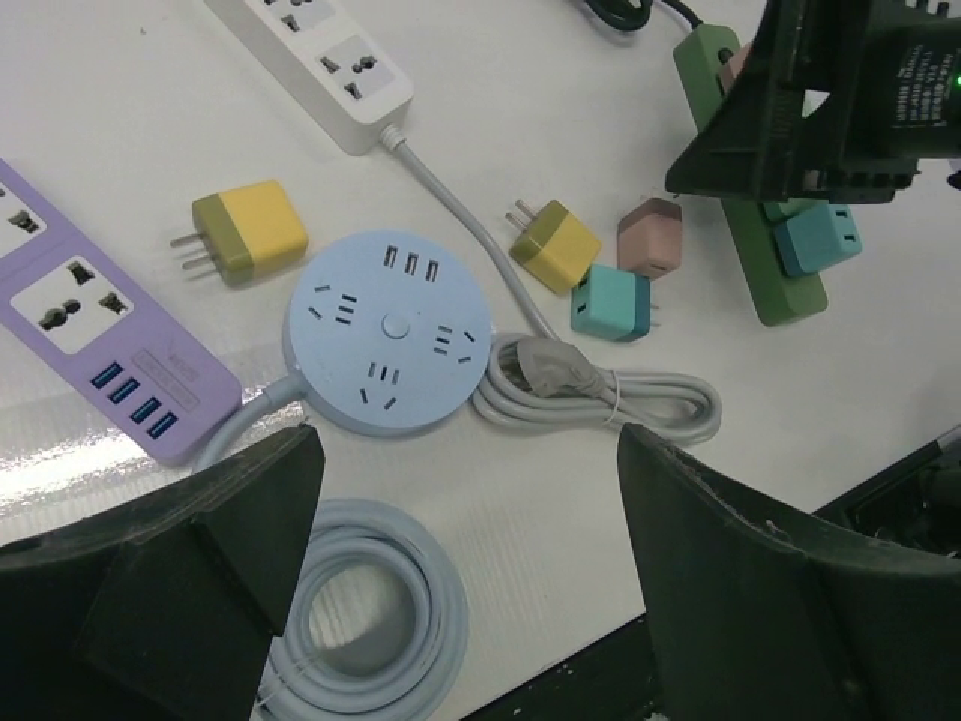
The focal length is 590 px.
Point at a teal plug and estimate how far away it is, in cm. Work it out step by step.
Pixel: (611, 299)
Edges: (572, 294), (650, 314)
Size in the image = √((650 − 572)² + (314 − 294)²) = 81 px
True size ≈ 5.2 cm
Depth = focal length × true size ÷ size in the image = 590 × 5.2 ÷ 81 = 37.9 cm
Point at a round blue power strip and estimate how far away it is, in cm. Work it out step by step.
Pixel: (388, 316)
Edges: (295, 288), (479, 380)
Size in the image = √((479 − 295)² + (380 − 288)²) = 206 px
True size ≈ 10.5 cm
Depth = focal length × true size ÷ size in the image = 590 × 10.5 ÷ 206 = 30.1 cm
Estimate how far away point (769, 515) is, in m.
0.085
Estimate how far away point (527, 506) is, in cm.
34.3
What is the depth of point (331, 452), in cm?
30.7
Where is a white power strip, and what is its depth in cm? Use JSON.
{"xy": [316, 48], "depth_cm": 32.2}
